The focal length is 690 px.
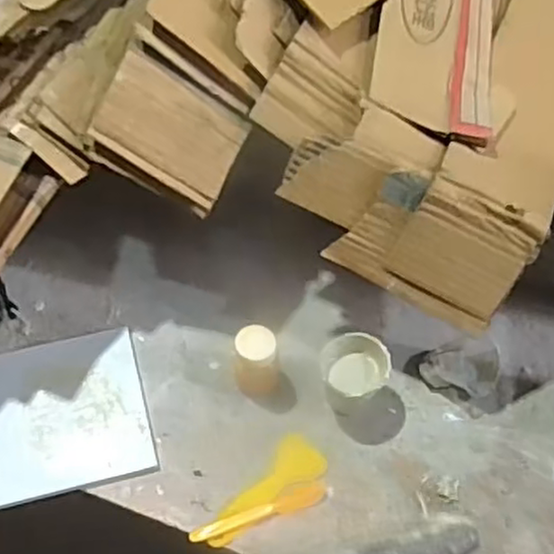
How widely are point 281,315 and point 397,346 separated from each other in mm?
129

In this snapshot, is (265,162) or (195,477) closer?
(195,477)

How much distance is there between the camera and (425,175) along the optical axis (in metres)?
0.561

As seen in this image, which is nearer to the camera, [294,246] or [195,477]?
[195,477]

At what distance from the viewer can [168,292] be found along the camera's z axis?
2.369 feet

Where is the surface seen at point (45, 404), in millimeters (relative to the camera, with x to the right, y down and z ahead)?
(-212, 121, 641)

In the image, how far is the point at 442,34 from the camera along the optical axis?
24.14 inches

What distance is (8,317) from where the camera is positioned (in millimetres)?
697

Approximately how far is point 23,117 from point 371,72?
272 mm

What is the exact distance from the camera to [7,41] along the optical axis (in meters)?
0.582

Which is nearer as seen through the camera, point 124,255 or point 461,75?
point 461,75

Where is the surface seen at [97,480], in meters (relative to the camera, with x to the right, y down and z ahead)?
(-0.160, 0.184, 0.605)

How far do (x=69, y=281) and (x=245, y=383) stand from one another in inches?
8.39

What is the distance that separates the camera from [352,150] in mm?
567

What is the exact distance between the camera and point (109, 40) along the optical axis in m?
0.599

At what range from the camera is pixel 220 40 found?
23.05 inches

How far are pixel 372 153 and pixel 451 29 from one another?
0.141 m

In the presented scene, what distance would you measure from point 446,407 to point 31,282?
1.428 feet

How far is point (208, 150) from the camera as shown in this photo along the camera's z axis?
583 mm

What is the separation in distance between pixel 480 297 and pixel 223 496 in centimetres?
28.7

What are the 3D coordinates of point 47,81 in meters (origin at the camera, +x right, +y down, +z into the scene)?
(-0.176, -0.144, 0.586)
